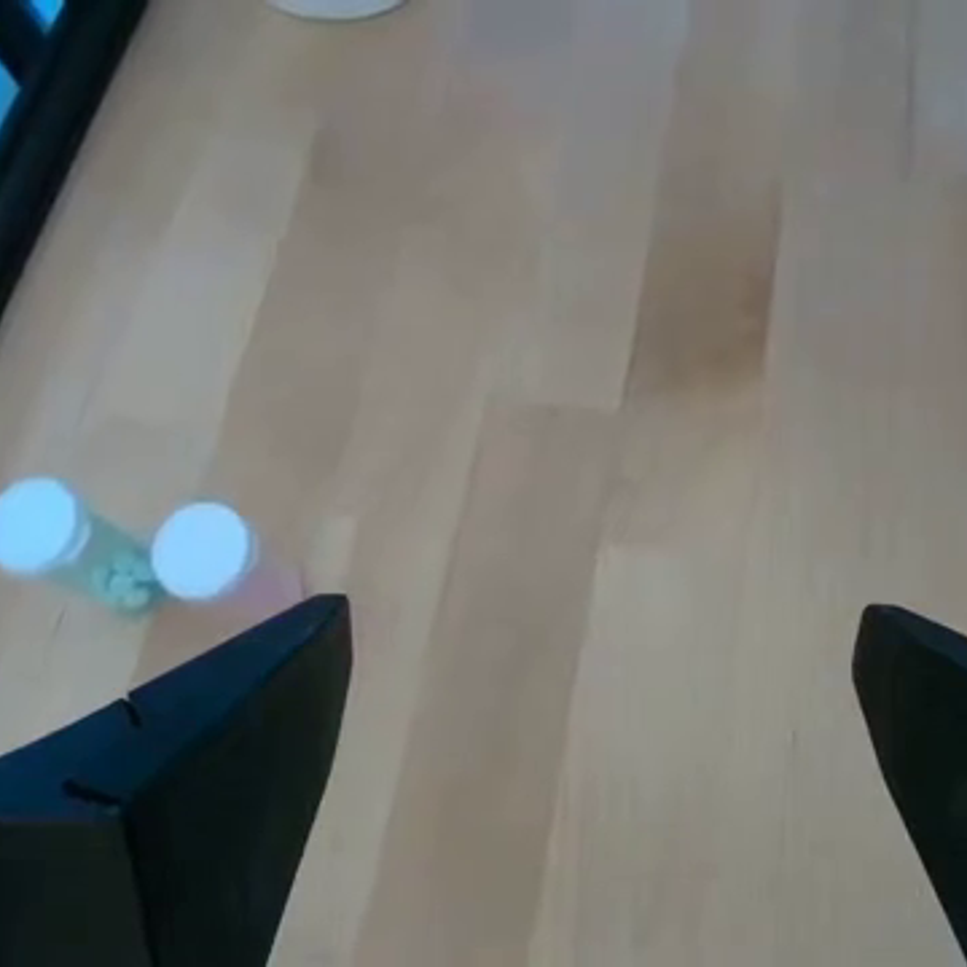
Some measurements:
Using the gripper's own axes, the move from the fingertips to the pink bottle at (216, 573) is 9.3 cm to the left, 4.3 cm down and 11.2 cm forward.
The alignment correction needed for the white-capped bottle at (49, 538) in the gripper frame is 14.1 cm to the left and 3.7 cm down.
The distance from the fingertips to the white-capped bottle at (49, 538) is 18.9 cm.
